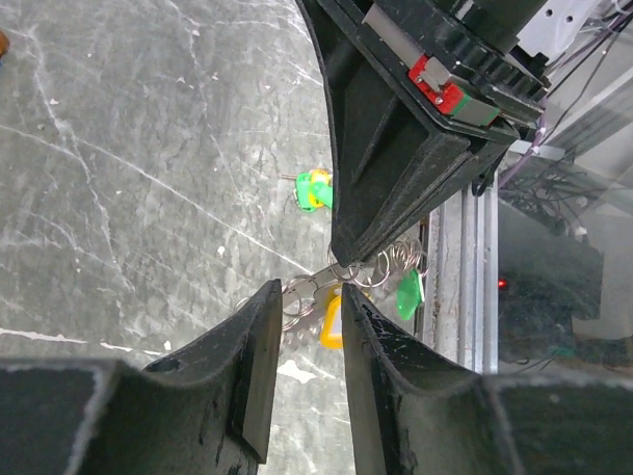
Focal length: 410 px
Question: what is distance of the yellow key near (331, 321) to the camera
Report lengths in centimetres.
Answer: about 19.5 centimeters

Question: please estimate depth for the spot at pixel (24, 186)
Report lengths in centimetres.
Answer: about 43.4 centimeters

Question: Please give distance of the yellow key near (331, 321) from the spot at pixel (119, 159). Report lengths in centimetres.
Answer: about 37.5 centimeters

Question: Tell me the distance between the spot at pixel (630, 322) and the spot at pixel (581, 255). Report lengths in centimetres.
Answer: about 9.9 centimeters

